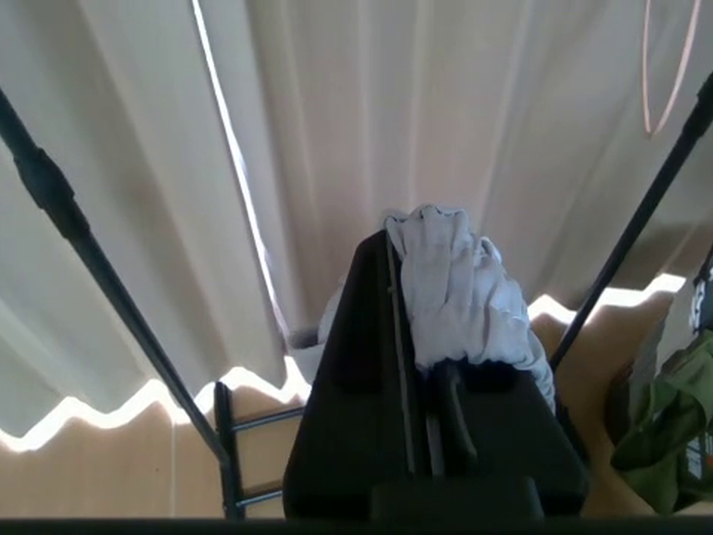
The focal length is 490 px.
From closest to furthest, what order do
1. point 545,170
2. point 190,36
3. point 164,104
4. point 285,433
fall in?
point 190,36, point 164,104, point 545,170, point 285,433

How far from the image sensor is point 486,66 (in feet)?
2.119

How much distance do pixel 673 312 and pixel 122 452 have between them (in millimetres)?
1170

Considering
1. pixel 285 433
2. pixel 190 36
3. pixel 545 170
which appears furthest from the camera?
pixel 285 433

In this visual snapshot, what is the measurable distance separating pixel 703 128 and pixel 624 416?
0.682 meters

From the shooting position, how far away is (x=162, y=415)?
3.767 feet

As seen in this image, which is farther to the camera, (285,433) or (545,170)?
(285,433)

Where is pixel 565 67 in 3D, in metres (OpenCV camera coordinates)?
(0.302, -0.289, 0.693)

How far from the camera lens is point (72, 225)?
0.458 meters

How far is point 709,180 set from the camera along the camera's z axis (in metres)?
0.961

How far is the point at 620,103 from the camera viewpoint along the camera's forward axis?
76.0cm

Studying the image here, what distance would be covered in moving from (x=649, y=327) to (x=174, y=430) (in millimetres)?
1217

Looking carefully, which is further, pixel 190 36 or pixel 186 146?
pixel 186 146

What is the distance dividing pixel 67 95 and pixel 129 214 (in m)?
0.199

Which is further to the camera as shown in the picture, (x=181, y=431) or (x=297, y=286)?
(x=181, y=431)

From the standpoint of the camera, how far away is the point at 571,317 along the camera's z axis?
1253 millimetres

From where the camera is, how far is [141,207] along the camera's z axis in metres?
0.728

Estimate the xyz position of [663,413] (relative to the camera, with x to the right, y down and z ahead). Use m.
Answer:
(0.459, 0.219, 0.711)

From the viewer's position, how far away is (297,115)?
0.671 metres

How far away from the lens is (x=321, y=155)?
0.729m

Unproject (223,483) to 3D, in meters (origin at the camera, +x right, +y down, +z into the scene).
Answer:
(-0.276, 0.450, 1.020)

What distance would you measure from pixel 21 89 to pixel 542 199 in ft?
2.652

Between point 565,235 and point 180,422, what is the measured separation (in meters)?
0.957
